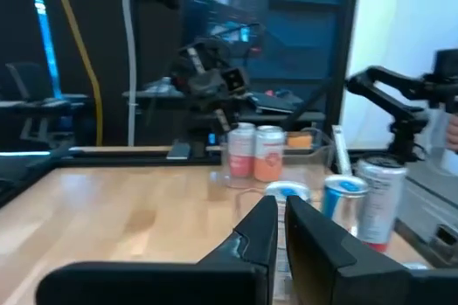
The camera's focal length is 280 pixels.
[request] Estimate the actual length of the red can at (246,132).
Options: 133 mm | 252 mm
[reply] 133 mm
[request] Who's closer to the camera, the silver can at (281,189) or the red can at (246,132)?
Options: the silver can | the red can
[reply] the silver can
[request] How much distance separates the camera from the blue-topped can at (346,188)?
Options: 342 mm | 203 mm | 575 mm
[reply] 342 mm
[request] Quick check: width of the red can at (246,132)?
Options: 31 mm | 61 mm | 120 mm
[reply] 61 mm
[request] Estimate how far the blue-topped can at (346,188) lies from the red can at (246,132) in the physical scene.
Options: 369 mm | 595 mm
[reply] 369 mm
